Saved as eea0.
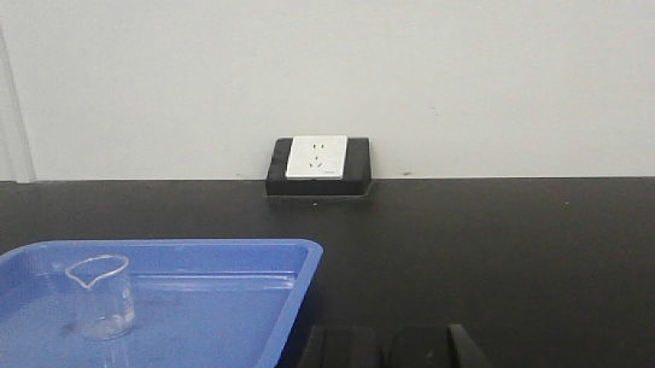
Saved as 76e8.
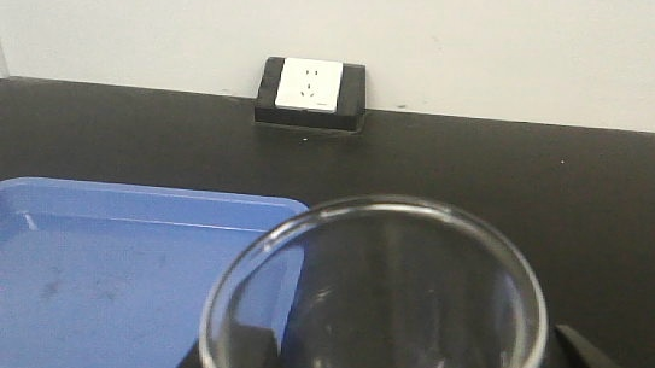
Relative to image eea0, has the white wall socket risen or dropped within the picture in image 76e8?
risen

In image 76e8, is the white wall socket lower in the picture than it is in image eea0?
no

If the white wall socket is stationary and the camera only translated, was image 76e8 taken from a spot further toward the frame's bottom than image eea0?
yes

